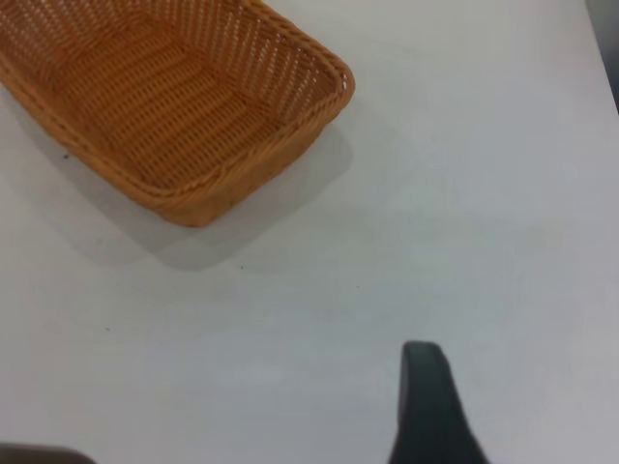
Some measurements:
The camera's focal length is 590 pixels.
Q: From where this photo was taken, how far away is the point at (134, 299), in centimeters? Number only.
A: 45.3
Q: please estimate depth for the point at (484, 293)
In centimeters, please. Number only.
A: 46.6
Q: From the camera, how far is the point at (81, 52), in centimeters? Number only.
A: 56.3
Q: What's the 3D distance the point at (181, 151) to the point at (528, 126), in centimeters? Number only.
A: 32.0
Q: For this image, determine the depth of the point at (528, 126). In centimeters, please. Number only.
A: 55.3
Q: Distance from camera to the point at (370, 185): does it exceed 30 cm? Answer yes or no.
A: Yes
